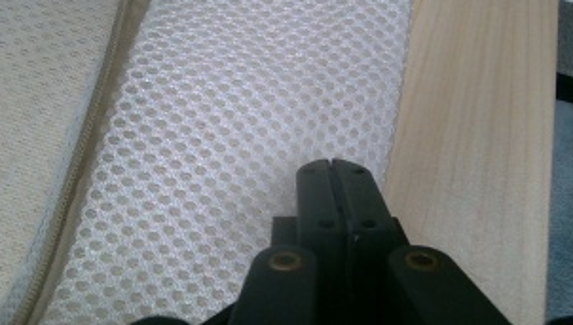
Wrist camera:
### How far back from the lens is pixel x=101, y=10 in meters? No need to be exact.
Roughly 0.14m.

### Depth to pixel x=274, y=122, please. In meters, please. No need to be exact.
Roughly 0.13m.

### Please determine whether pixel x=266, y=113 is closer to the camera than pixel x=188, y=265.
No.

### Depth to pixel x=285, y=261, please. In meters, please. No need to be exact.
Roughly 0.07m.

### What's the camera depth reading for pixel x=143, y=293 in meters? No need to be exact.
Roughly 0.11m.

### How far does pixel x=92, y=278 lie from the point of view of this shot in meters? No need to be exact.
Roughly 0.11m.

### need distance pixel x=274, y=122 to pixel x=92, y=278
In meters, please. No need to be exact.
Roughly 0.07m.

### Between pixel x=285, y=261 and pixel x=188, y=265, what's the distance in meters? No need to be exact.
Roughly 0.04m.

